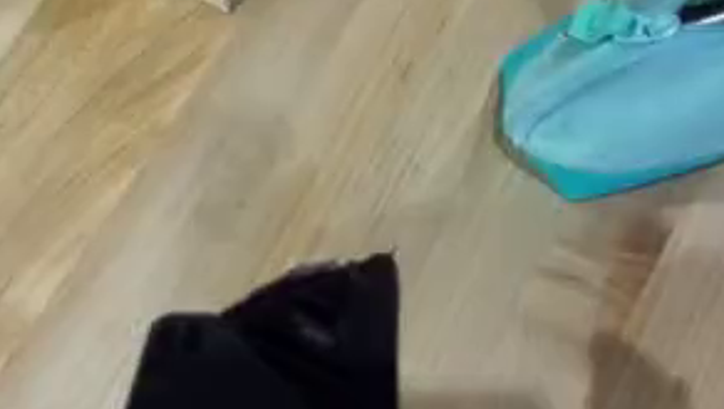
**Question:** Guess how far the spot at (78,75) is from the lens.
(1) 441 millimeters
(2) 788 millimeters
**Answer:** (1) 441 millimeters

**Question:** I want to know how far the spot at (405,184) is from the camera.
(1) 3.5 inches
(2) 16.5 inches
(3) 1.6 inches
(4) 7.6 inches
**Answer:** (2) 16.5 inches

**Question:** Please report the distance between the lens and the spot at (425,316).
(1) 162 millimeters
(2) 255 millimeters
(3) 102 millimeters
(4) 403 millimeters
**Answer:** (4) 403 millimeters

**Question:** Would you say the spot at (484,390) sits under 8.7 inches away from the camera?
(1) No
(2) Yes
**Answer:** (1) No

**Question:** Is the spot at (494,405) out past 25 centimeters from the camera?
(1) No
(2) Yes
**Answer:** (2) Yes

